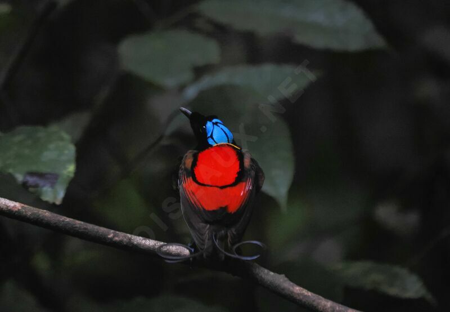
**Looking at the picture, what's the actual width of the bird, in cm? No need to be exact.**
Approximately 5 centimetres.

